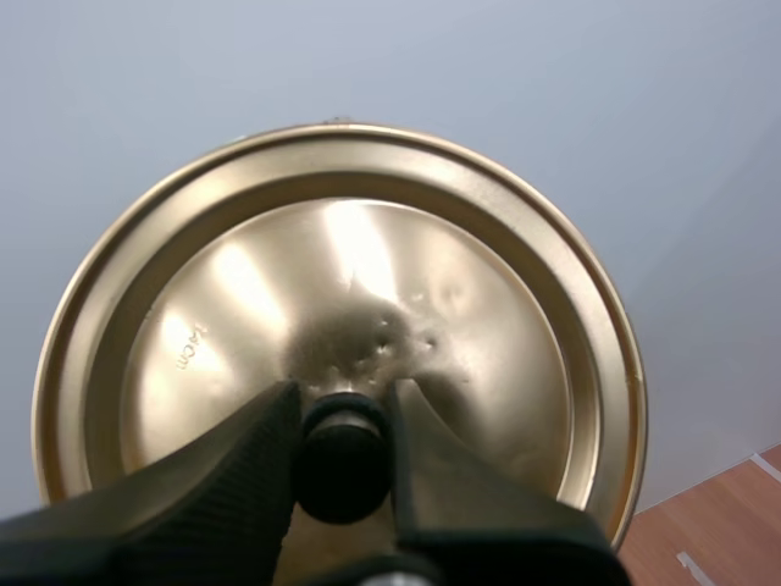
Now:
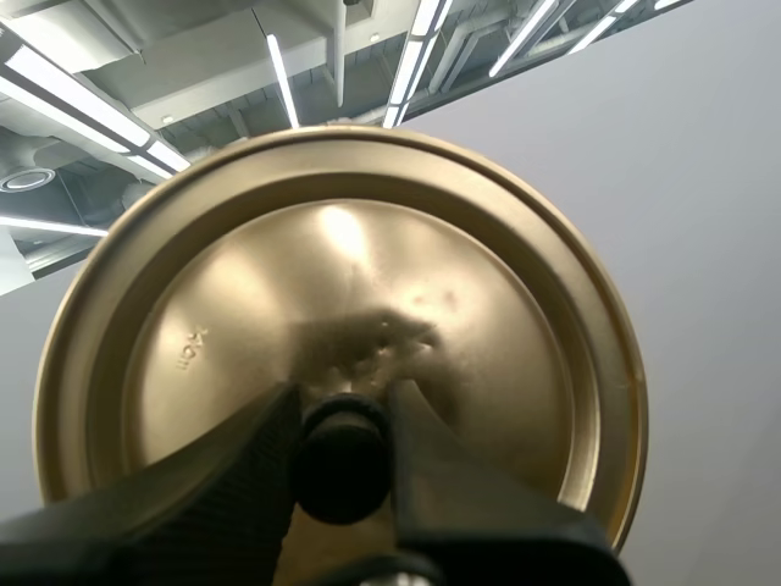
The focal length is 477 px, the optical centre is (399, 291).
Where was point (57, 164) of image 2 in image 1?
out of view
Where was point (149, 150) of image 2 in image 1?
out of view
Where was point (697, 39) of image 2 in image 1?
out of view
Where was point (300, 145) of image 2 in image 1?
moved
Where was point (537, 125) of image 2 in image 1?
out of view
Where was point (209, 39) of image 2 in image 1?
out of view
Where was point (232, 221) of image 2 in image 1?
moved
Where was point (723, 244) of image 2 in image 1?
out of view
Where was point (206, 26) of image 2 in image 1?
out of view
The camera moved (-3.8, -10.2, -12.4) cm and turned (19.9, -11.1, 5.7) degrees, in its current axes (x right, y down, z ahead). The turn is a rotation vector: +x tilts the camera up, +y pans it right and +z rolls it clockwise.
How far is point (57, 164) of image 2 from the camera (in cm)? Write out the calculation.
Same point in image 1: out of view, so can't triangulate
Estimated depth ≈ 304.0 cm
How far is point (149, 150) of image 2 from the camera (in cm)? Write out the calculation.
Same point in image 1: out of view, so can't triangulate
Estimated depth ≈ 315.3 cm
